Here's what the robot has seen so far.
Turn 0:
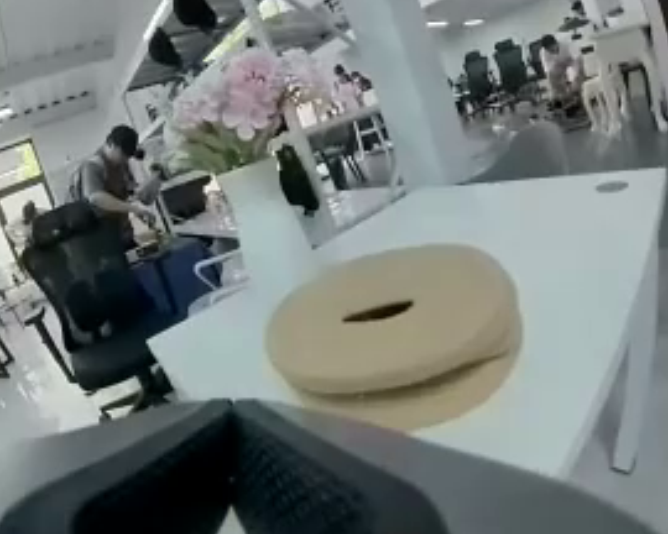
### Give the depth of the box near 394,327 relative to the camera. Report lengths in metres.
0.31 meters

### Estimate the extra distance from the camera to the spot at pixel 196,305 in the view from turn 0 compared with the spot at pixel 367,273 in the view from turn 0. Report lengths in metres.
1.23 meters

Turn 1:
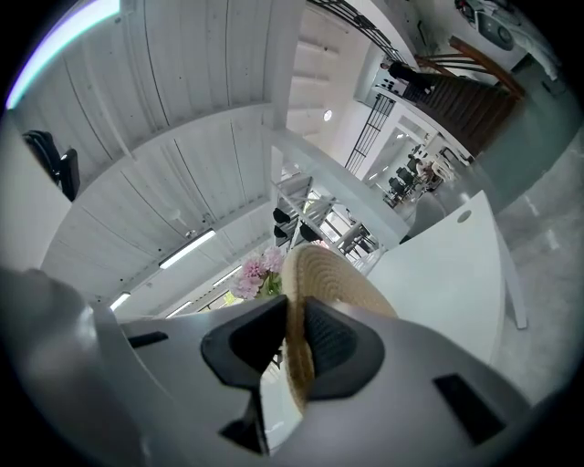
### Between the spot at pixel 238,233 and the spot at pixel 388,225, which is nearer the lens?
the spot at pixel 388,225

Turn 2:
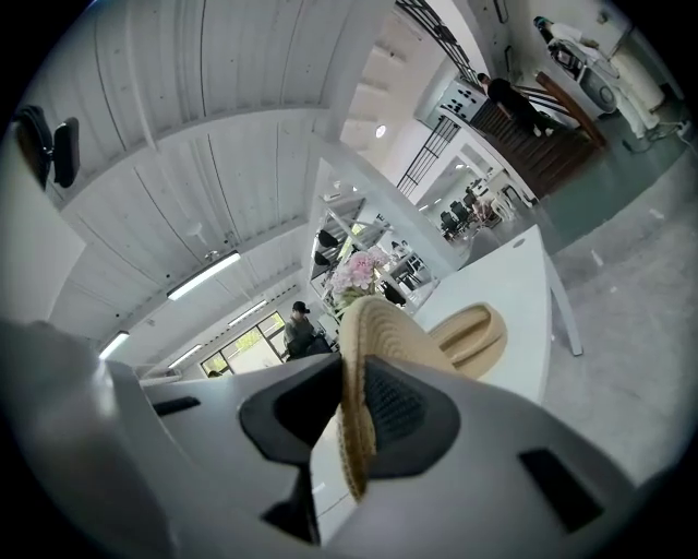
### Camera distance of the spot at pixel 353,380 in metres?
0.10 meters

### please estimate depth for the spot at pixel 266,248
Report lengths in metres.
2.94 meters

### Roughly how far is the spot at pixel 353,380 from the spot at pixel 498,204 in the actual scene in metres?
3.47 meters

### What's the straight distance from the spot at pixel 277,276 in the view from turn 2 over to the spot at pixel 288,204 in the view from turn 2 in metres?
2.28 meters

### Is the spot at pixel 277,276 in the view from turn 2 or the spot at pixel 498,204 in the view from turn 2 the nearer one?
the spot at pixel 498,204 in the view from turn 2

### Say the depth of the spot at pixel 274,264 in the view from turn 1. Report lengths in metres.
0.27 meters

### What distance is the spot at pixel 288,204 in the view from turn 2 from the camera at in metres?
2.41 meters

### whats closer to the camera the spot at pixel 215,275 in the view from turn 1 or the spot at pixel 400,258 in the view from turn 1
the spot at pixel 400,258 in the view from turn 1

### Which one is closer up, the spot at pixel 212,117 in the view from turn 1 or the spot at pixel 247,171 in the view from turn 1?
the spot at pixel 212,117 in the view from turn 1

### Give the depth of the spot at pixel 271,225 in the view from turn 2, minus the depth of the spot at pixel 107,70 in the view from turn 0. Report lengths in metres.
-0.92 meters

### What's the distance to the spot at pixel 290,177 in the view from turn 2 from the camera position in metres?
1.99 meters

